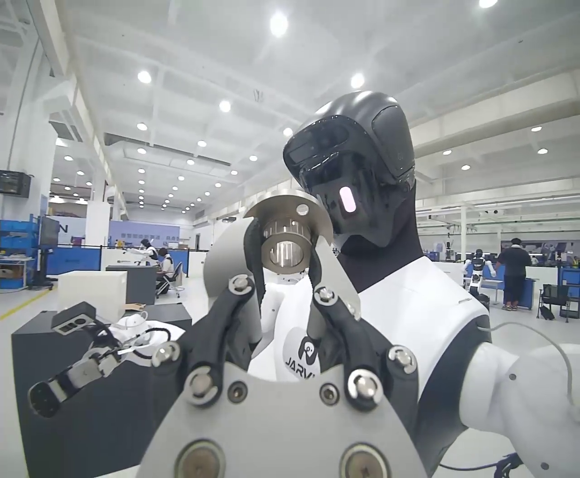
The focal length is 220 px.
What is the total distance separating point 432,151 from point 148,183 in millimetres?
9187

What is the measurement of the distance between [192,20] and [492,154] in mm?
7921

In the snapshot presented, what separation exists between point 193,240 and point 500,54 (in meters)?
9.27

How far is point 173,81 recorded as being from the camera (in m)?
4.81

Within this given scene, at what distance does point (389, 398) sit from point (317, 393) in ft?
0.08

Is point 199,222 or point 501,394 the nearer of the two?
point 501,394

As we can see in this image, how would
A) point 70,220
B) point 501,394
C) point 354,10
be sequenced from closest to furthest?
point 501,394, point 354,10, point 70,220

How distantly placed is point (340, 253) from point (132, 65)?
6587 mm

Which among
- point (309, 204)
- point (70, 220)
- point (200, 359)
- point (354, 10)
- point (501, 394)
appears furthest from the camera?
point (70, 220)

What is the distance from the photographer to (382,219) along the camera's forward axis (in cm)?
30.4

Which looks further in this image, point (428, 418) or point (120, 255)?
point (120, 255)

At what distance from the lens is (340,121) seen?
0.821ft

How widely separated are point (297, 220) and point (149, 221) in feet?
29.12

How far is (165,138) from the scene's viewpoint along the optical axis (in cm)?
665.8

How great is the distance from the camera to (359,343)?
0.239 ft

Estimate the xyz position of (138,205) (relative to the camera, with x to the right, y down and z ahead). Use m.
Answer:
(-5.176, -1.313, 7.640)

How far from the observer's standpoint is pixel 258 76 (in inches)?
185.05

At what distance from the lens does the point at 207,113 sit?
572.5 cm

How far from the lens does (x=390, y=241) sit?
32.1 cm

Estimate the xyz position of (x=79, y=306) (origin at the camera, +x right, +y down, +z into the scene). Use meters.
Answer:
(-0.374, 0.118, 0.378)

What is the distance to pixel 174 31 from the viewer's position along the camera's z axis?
12.546 feet

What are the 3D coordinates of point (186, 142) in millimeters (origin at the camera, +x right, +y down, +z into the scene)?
(-3097, -3207, 6863)

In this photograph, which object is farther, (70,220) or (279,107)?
(70,220)
